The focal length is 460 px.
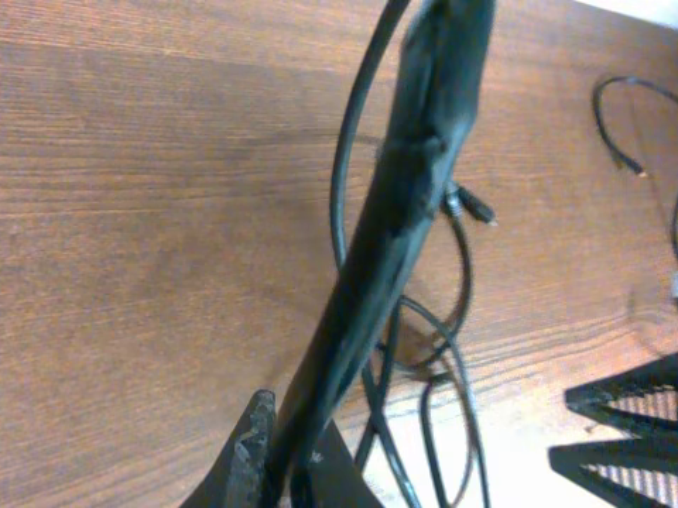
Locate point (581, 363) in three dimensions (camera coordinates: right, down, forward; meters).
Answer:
(0.232, 0.106, 0.463)

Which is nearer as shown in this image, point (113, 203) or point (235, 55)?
point (113, 203)

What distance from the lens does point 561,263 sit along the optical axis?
48.5 cm

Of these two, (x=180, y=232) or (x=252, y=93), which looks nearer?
(x=180, y=232)

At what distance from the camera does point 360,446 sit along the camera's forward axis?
310 millimetres

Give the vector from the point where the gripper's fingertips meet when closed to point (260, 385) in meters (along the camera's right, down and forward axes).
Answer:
(-0.039, 0.048, 0.188)

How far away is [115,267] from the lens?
25.2 centimetres

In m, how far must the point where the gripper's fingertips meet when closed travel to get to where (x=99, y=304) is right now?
0.192

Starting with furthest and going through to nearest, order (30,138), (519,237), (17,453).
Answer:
(519,237)
(30,138)
(17,453)

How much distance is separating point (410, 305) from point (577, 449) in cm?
14.2

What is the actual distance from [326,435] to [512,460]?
367mm

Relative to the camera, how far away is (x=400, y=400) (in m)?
0.337

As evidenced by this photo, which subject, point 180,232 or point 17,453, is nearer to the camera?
point 17,453

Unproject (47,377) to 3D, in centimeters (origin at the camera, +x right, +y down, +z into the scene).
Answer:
(-15.0, 6.4, 22.1)

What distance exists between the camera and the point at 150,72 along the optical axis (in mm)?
291

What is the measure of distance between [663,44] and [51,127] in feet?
2.926

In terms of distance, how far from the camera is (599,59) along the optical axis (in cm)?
64.2

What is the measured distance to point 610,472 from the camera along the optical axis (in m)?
0.269

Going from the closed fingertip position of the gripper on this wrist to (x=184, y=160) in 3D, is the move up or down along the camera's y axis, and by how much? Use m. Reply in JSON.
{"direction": "up", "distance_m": 0.095}

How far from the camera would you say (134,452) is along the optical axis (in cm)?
23.5

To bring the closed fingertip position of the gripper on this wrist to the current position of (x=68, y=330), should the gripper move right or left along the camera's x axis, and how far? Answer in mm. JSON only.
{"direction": "left", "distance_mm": 134}

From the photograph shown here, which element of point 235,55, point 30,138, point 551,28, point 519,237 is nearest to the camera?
point 30,138

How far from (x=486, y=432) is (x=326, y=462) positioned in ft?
1.147

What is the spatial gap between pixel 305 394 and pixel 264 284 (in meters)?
0.240

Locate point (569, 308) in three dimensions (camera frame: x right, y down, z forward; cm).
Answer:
(22.7, 5.4, 47.4)

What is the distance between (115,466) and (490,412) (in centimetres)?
28.5

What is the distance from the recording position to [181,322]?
0.265 m
